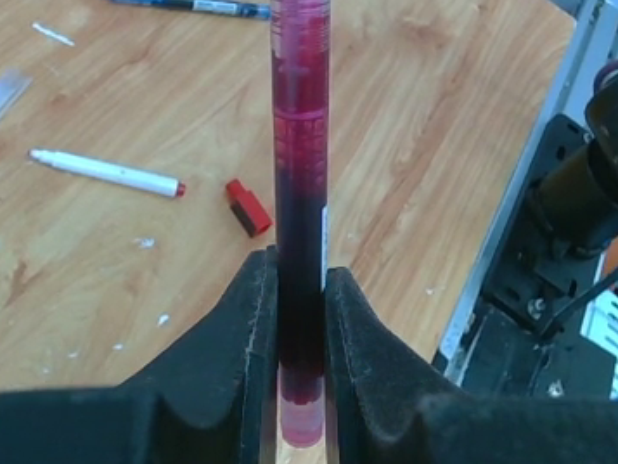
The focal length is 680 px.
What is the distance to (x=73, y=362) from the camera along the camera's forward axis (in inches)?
12.53

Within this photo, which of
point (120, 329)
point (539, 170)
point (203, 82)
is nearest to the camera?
point (120, 329)

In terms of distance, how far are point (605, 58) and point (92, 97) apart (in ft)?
1.57

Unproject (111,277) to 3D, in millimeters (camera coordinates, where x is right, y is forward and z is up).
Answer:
(-100, 344, -23)

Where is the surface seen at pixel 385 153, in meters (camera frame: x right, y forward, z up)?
(0.051, 0.456, 0.054)

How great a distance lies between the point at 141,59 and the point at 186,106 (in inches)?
1.64

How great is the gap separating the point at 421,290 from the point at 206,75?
19.0 cm

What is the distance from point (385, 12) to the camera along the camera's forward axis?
0.53m

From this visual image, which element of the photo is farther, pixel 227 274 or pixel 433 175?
pixel 433 175

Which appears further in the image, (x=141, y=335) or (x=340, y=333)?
(x=141, y=335)

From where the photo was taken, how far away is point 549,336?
1.418 feet

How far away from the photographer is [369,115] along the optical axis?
0.47 m

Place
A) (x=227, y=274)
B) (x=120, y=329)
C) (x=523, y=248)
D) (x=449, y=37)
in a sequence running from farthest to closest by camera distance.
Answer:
(x=449, y=37)
(x=523, y=248)
(x=227, y=274)
(x=120, y=329)

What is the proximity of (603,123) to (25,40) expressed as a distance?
0.34m

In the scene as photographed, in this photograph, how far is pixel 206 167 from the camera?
396 millimetres

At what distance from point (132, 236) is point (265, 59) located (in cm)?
16.5

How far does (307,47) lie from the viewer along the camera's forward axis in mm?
104

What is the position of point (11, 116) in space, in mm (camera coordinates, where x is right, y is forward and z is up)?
(-161, 361, 62)

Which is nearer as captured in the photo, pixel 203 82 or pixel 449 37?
pixel 203 82

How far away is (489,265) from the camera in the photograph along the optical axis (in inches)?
17.57

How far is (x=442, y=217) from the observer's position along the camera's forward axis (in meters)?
0.45

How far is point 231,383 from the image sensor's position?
83 millimetres

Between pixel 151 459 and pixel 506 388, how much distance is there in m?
0.40
